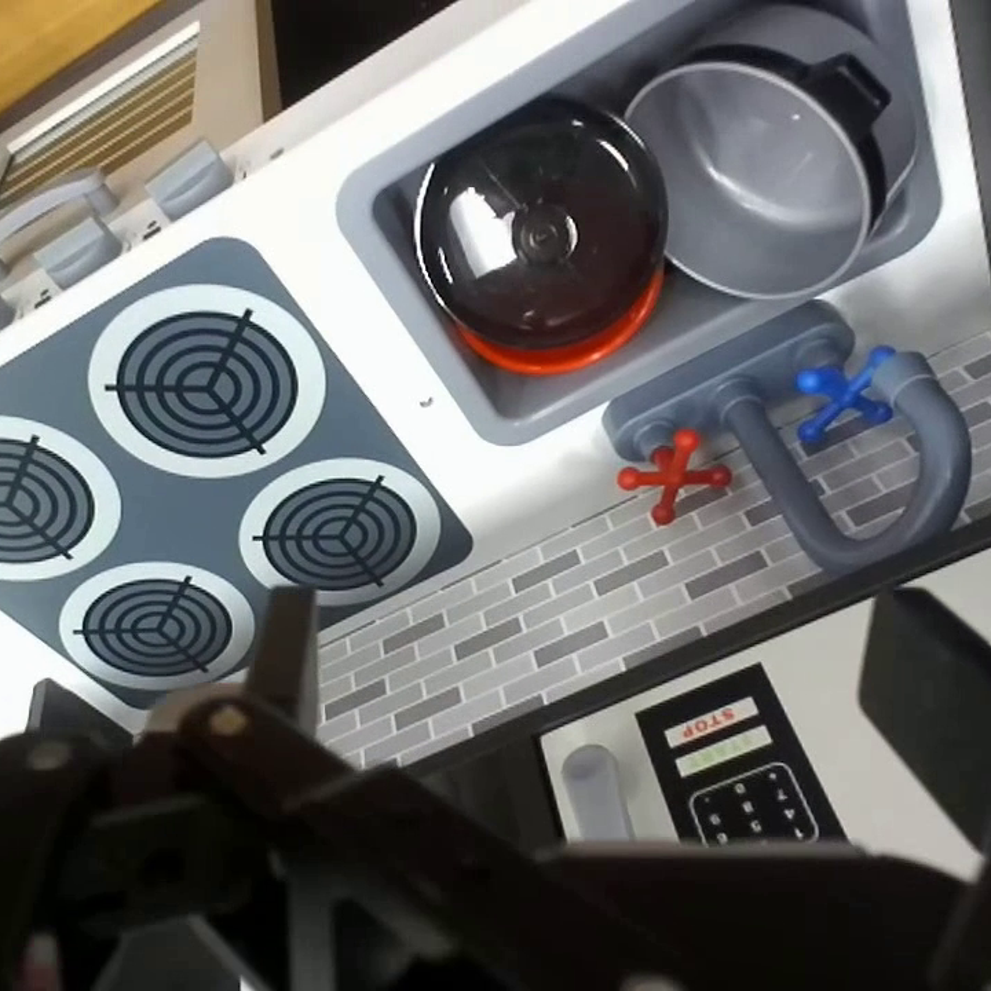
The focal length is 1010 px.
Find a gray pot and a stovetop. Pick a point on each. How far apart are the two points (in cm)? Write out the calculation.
Gray pot: pixel (810, 94), depth ≈ 42.0 cm
Stovetop: pixel (167, 470), depth ≈ 54.5 cm
Difference across the image ≈ 33.3 cm
Depth difference = 54.5 − 42.0 = 12.5 cm
Total distance = √(difference across the image² + depth difference²) = √(33.3² + 12.5²) = 35.6 cm
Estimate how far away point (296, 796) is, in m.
0.098
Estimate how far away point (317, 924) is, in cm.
9.7
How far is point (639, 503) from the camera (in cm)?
59.6
